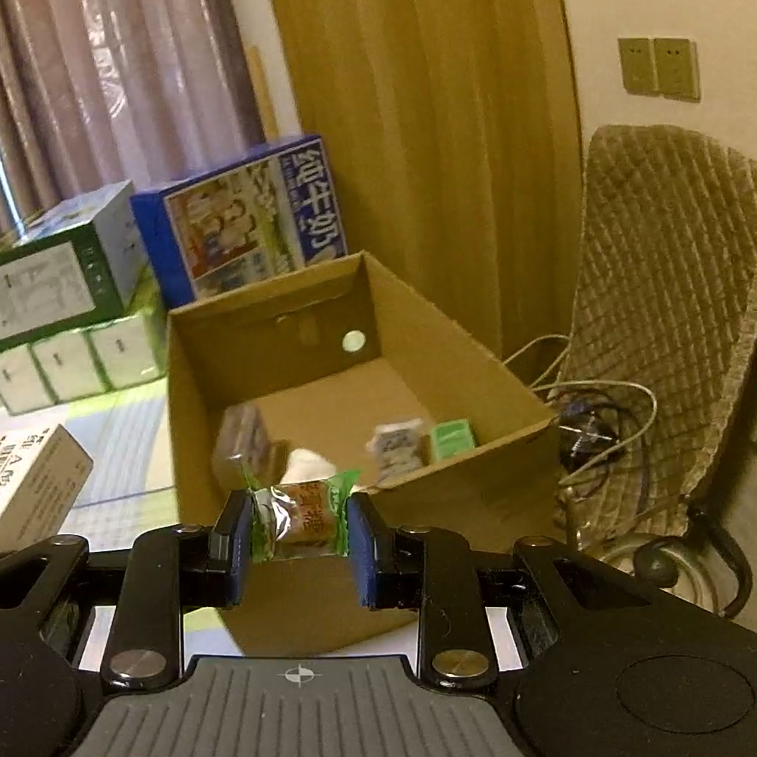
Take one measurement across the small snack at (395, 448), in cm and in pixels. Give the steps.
Physical size ≈ 4.2 cm
Edge pixels: (373, 456), (421, 441)
Size in the image = sqrt((421 - 373)^2 + (456 - 441)^2) = 50 px
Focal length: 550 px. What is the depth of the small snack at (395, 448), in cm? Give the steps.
Distance = focal length * physical size / size in the image = 550 * 4.2 / 50 = 46.2 cm
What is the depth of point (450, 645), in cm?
6.1
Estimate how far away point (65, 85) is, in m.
1.385
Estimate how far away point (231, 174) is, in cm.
67.1
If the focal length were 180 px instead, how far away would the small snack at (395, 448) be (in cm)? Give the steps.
Distance = focal length * physical size / size in the image = 180 * 4.2 / 50 = 15.1 cm
